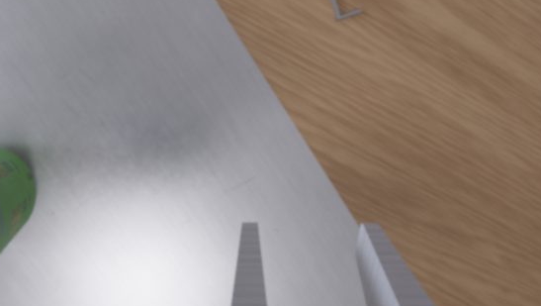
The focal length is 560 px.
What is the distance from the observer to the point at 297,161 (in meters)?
0.34

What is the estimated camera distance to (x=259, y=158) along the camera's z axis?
33.3cm

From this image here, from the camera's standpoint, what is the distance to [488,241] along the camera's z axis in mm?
378

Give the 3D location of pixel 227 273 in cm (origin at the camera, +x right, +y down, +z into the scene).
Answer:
(-2.6, 7.2, 33.4)

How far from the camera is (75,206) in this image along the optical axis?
0.31 m

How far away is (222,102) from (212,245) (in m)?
0.08

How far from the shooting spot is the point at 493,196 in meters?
0.38

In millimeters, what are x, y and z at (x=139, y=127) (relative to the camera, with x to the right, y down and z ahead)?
(-74, -15, 314)

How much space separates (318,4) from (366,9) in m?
0.03

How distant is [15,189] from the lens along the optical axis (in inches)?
9.73

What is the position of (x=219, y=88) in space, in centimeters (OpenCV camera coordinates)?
(-3.0, -3.7, 32.4)

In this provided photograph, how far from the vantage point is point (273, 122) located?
1.094 ft

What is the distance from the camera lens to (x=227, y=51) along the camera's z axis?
1.060 ft

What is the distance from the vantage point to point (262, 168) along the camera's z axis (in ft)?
1.10
